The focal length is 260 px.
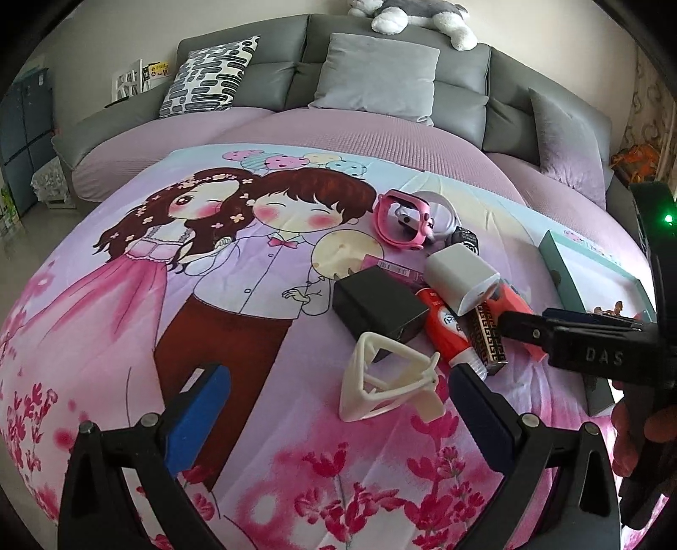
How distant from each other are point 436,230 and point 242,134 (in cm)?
50.5

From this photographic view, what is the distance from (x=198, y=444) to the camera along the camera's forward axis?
7.2cm

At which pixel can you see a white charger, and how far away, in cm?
(460, 275), 16.1 cm

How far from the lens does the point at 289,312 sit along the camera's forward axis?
17.3 cm

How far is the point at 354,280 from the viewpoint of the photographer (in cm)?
16.5

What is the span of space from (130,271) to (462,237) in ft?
0.99

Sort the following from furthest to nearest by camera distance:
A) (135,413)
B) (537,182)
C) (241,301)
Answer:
1. (537,182)
2. (241,301)
3. (135,413)

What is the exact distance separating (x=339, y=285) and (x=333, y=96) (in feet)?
2.59

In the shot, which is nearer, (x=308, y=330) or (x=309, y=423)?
(x=309, y=423)

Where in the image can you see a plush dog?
(415, 16)

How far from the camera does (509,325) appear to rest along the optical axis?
15.0 cm

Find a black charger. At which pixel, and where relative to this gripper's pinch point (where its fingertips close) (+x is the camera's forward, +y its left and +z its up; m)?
(376, 303), offset (0.022, -0.023, 0.028)

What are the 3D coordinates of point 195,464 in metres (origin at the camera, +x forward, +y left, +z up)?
(0.100, 0.075, -0.091)

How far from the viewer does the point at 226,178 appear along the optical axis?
0.29 m

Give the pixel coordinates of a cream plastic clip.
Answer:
(381, 385)

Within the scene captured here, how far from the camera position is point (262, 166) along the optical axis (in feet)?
1.04

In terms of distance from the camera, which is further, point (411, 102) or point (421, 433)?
point (411, 102)

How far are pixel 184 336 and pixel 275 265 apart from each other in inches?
3.49

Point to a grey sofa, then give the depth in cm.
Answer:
(461, 90), 69.3 cm

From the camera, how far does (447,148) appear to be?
0.52m

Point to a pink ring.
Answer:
(402, 218)

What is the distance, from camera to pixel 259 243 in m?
0.21

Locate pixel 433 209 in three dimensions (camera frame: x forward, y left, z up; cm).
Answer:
(21.9, -8.9, 7.5)
